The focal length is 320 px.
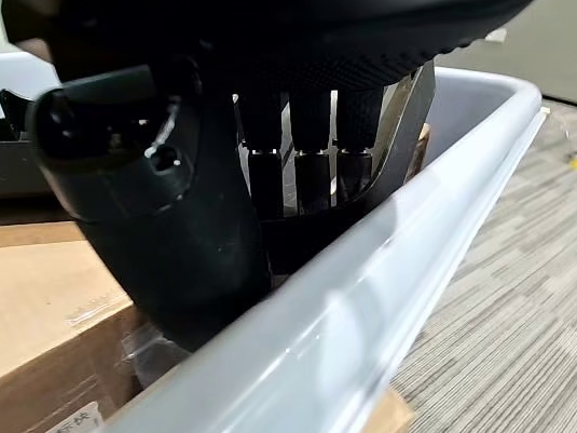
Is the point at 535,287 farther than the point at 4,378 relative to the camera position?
Yes

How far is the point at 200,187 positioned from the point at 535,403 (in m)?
0.88

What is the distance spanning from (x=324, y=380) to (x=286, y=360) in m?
0.01

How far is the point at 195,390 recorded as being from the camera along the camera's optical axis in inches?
2.81

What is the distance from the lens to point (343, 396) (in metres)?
0.08

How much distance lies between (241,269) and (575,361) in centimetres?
98.5

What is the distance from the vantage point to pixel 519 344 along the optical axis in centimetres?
76.0

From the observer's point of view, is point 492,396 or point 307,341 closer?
point 307,341

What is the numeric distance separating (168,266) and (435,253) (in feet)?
0.29

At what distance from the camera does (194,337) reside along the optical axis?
78 mm

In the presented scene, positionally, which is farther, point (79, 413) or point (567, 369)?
point (567, 369)

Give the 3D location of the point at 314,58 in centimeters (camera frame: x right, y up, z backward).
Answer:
(0.4, 2.7, -5.5)

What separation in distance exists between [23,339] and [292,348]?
0.12 metres

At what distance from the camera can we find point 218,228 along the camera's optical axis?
0.06 m

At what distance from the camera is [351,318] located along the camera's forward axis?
0.281 ft

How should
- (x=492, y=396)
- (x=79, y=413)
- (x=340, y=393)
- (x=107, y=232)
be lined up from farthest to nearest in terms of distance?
(x=492, y=396)
(x=79, y=413)
(x=340, y=393)
(x=107, y=232)

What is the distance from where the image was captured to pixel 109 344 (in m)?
0.14

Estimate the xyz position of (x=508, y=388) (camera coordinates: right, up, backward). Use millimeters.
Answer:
(456, -356, -683)

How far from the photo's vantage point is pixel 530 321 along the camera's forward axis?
80.3 cm

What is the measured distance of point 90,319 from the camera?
134 mm

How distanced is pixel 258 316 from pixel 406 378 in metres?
0.73

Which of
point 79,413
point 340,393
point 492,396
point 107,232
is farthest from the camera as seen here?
point 492,396

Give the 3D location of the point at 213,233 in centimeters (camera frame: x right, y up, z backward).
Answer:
(-1.5, -0.3, -6.4)
